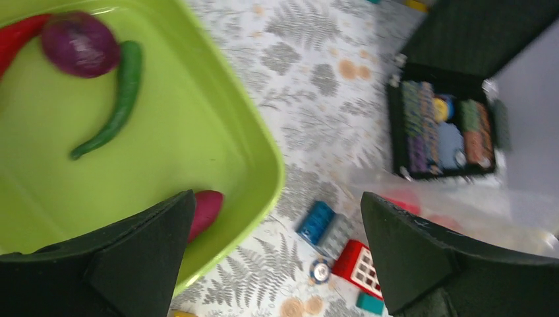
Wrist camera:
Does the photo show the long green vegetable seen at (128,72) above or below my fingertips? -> above
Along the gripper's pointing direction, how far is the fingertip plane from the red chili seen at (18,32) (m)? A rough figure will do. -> 0.22 m
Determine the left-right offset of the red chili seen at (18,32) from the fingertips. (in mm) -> left: 280 mm
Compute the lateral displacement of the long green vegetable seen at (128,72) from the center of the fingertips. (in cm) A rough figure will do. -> left: 18 cm
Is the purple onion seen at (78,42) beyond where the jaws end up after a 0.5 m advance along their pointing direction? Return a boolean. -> false
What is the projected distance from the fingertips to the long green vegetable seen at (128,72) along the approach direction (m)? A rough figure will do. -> 0.22 m
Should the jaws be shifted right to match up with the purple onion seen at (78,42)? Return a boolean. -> false
